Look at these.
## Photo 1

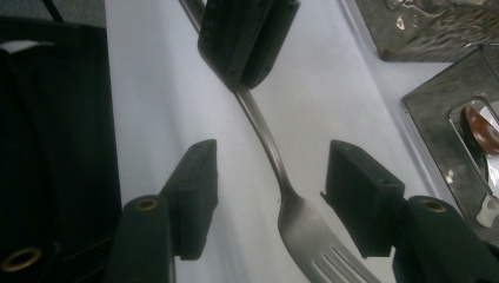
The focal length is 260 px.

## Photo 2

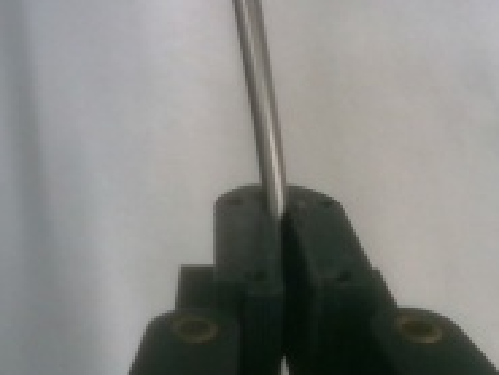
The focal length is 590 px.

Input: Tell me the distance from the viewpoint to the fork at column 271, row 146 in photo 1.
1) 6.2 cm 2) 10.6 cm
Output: 2) 10.6 cm
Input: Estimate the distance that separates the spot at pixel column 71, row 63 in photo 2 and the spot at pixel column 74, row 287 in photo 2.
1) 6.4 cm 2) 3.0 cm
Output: 1) 6.4 cm
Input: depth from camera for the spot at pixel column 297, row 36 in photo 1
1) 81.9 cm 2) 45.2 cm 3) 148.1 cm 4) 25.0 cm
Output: 4) 25.0 cm
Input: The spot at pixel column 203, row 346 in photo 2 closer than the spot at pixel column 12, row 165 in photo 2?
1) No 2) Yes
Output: 2) Yes
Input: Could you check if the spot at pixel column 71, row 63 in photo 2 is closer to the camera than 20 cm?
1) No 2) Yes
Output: 2) Yes
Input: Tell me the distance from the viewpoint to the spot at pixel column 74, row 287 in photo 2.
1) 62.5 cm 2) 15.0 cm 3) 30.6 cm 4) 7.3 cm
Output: 2) 15.0 cm
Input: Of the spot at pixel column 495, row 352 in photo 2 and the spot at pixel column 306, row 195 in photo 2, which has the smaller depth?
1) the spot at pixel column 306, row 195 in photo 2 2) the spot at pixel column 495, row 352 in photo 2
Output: 1) the spot at pixel column 306, row 195 in photo 2
